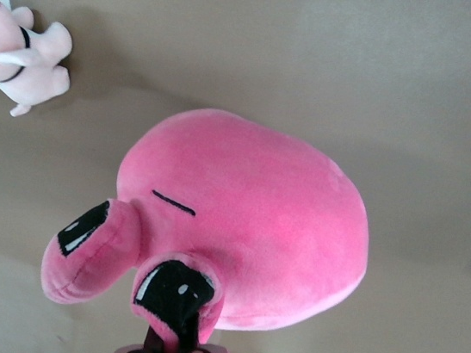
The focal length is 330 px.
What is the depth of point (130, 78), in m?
0.462
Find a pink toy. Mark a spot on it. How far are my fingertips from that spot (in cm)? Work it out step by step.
Where the fingertips would meet: pixel (175, 329), depth ≈ 16.4 cm
Pink toy: pixel (240, 224), depth ≈ 17.1 cm
Forward = object depth − fingertip depth = 17.1 − 16.4 = 0.7 cm
Right of the fingertips ≈ 3.3 cm
Down from the fingertips ≈ -5.1 cm
Distance = √(forward² + right² + down²) = √(0.7² + 3.3² + (-5.1)²) = 6.1 cm
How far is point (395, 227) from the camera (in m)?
0.460
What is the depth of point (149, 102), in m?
0.470
